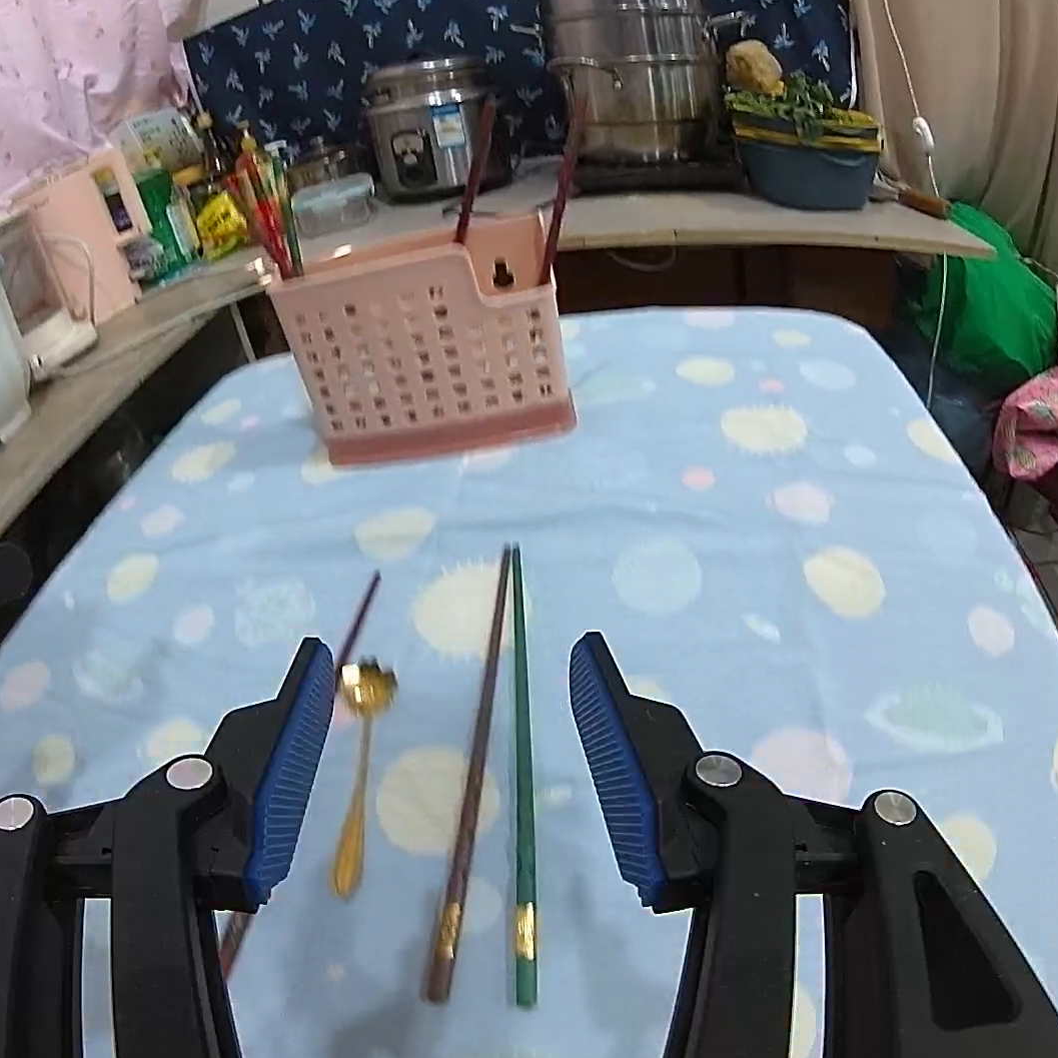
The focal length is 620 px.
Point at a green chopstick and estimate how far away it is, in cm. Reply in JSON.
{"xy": [522, 670], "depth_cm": 28.2}
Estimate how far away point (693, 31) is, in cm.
67.0
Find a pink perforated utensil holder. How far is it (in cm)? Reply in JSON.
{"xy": [416, 353], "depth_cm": 39.6}
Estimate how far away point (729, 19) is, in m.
0.853
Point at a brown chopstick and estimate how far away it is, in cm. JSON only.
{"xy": [444, 946], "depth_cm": 18.6}
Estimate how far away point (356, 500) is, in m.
0.417
